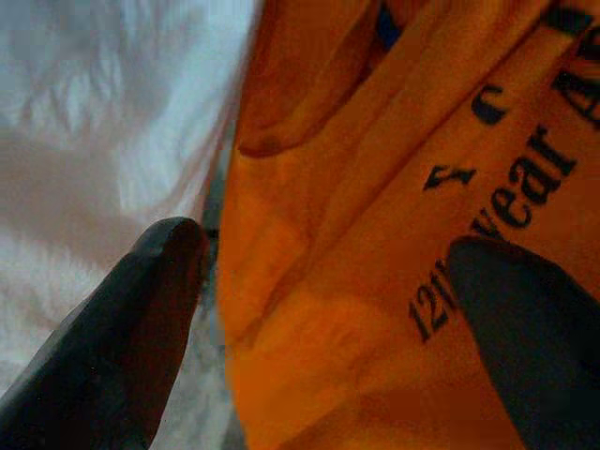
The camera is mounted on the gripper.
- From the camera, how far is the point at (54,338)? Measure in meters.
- 0.061m
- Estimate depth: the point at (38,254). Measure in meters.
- 0.167m
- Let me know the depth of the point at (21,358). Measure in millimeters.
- 203mm
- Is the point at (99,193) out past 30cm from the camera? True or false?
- false
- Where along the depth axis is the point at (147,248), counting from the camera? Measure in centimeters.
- 7.7cm
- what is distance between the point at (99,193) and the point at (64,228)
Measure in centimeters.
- 2.3cm
